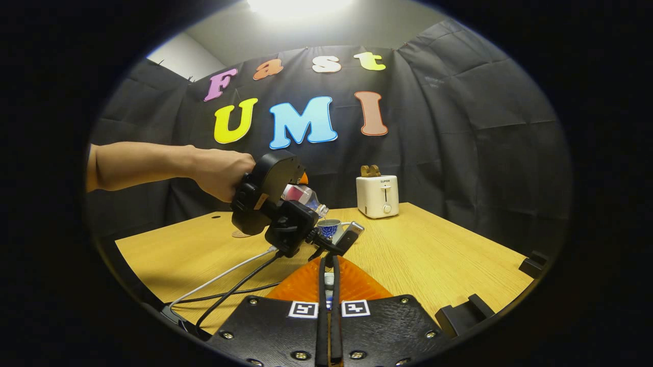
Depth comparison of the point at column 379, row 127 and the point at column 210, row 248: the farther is the point at column 379, row 127.
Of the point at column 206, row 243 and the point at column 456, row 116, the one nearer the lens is the point at column 206, row 243.
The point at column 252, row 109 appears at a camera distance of 78 centimetres.
